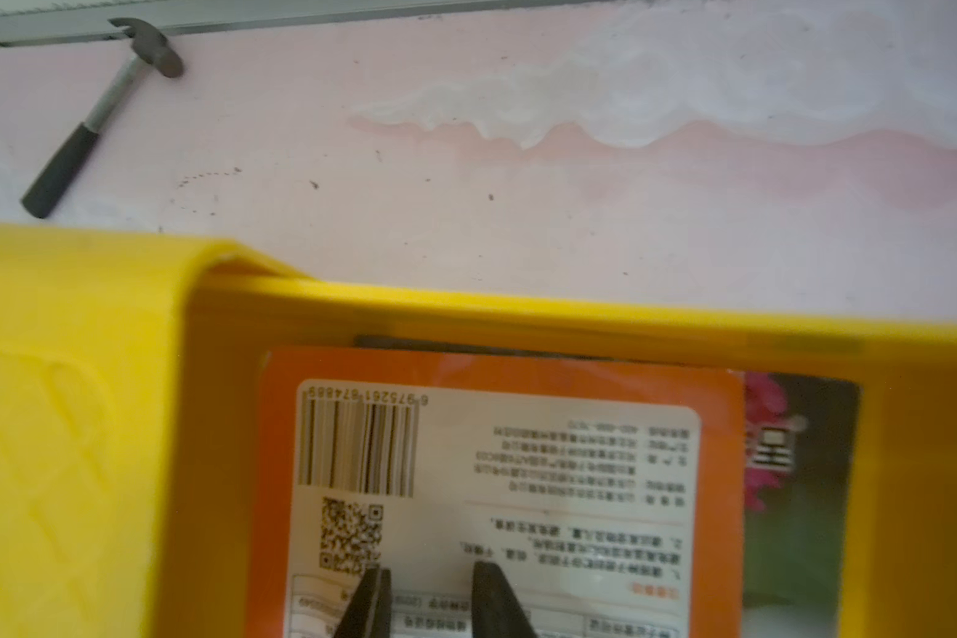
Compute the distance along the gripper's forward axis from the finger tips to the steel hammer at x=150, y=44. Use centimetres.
29.8
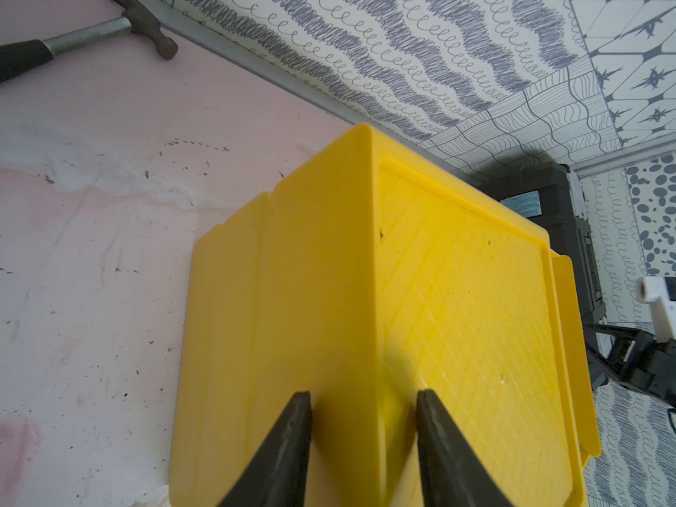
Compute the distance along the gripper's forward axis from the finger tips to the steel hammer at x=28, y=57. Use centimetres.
17.0
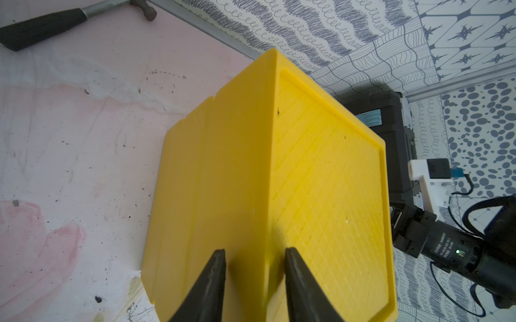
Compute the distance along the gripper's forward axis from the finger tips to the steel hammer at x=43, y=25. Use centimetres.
17.2
